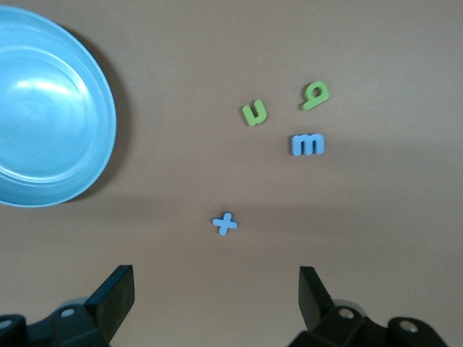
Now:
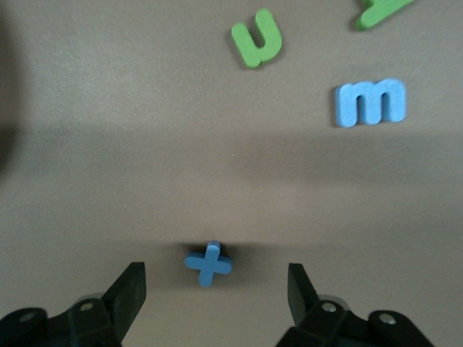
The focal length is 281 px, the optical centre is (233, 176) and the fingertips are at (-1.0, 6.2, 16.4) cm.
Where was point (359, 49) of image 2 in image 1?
[303, 118]
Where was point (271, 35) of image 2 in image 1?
[261, 111]
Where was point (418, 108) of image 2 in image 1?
[330, 147]
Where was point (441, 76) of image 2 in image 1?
[341, 133]
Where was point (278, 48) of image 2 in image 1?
[264, 117]
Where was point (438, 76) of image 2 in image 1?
[339, 133]
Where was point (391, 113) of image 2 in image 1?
[317, 149]
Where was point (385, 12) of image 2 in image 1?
[315, 103]
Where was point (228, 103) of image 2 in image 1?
[239, 142]
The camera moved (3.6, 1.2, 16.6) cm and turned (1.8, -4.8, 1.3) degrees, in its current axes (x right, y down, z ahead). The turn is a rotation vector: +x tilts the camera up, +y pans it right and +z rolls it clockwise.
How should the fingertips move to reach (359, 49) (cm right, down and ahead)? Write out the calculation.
Match in image 1: (303, 118)
Lens distortion: small
Without the rotation = (303, 118) rotated by (-1.8, 4.8, -1.3) degrees = (327, 124)
Disparity in y = 124 - 49 = 75 px
Pixels from centre = 124 - 176 = -52 px
Depth = (focal length * move down - pixels from centre * move ahead) / disparity = (281 * 1.2 - (-52) * 16.6) / 75 = (337.2 - (-863.2)) / 75 = 1200.4 / 75 = 16.0 cm
Right of the camera = (x - centre x) * depth / focal length = (359 - 233) * 16.0 / 281 = 7.2 cm
Down from the camera = (y - centre y) * depth / focal length = (49 - 176) * 16.0 / 281 = -7.2 cm
Offset = (right, down, depth) - fingertips = (7.2, -7.2, 16.0) - (-1.0, 6.2, 16.4) = (8.2, -13.4, -0.4) cm
If I closed now, would that point be between the fingertips? no
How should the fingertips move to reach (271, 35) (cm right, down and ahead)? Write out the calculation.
Match in image 1: (261, 111)
Lens distortion: small
Without the rotation = (261, 111) rotated by (-1.8, 4.8, -1.3) degrees = (283, 119)
Disparity in y = 119 - 35 = 84 px
Pixels from centre = 119 - 176 = -57 px
Depth = (focal length * move down - pixels from centre * move ahead) / disparity = (281 * 1.2 - (-57) * 16.6) / 84 = (337.2 - (-946.2)) / 84 = 1283.4 / 84 = 15.3 cm
Right of the camera = (x - centre x) * depth / focal length = (271 - 233) * 15.3 / 281 = 2.1 cm
Down from the camera = (y - centre y) * depth / focal length = (35 - 176) * 15.3 / 281 = -7.7 cm
Offset = (right, down, depth) - fingertips = (2.1, -7.7, 15.3) - (-1.0, 6.2, 16.4) = (3.1, -13.9, -1.1) cm
If I closed now, would that point be between the fingertips? no
